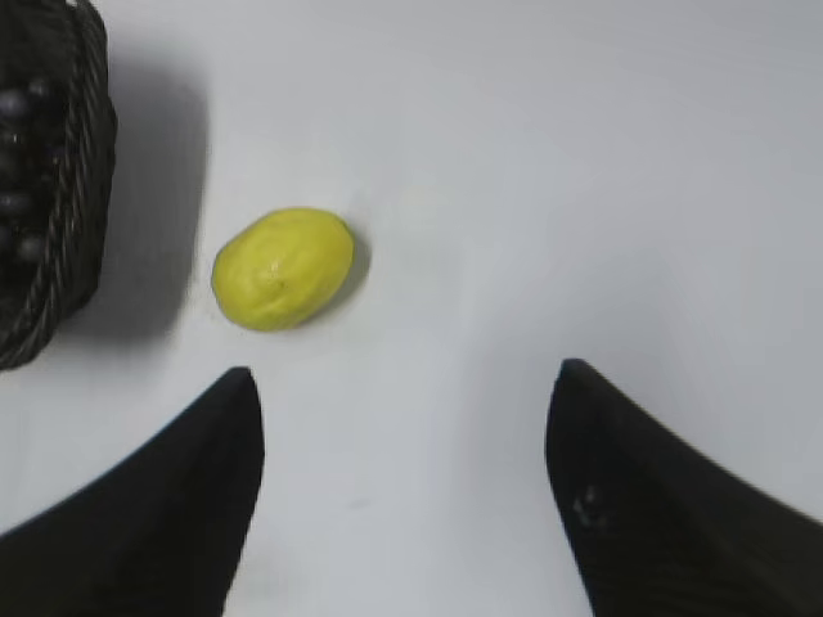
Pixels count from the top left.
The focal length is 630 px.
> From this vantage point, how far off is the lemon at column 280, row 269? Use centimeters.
32.0 centimeters
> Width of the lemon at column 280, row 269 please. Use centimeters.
8.1 centimeters
